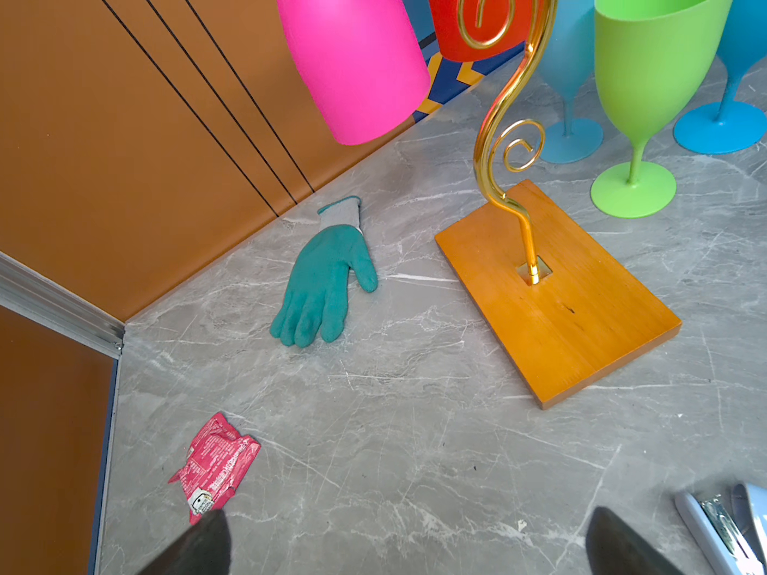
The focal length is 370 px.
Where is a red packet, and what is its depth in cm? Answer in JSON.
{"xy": [220, 457], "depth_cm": 37.7}
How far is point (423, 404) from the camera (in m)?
0.341
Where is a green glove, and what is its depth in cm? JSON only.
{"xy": [315, 307], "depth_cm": 42.9}
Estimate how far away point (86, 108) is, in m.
0.442
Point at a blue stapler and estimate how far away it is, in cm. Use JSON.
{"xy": [747, 543], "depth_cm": 20.7}
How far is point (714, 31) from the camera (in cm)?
23.9
